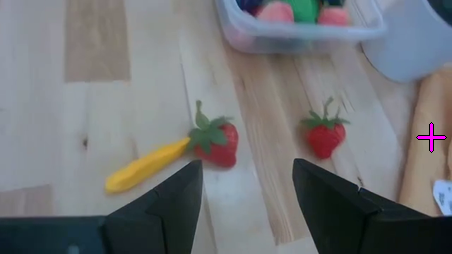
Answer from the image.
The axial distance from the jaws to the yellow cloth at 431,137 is 14 centimeters.
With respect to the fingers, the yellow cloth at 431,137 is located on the right.
